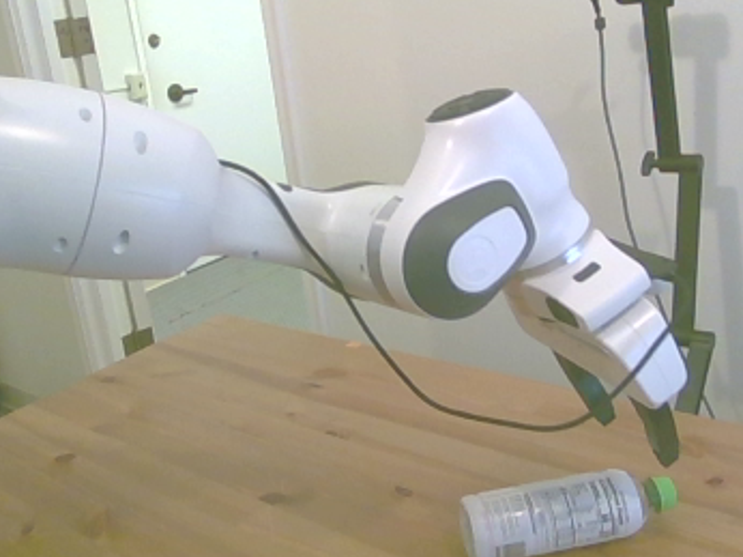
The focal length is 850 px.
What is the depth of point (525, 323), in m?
0.780
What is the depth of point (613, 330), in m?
0.610
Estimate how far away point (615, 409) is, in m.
0.781
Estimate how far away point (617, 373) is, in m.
0.644
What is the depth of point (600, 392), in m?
0.773
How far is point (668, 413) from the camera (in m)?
0.678
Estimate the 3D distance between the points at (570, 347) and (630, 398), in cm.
6.2
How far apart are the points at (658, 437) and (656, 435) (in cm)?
0.4
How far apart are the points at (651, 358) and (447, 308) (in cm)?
15.6
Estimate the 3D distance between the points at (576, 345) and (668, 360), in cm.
8.9
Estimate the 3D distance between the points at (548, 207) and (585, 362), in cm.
15.1
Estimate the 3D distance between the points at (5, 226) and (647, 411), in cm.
49.3
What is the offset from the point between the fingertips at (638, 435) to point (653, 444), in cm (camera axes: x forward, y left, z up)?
-5.6, 0.7, 0.7
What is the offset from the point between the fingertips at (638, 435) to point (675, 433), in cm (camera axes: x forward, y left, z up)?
-5.6, -1.0, 1.6
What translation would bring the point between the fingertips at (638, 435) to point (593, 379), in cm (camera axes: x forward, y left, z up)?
2.3, 3.3, 4.5
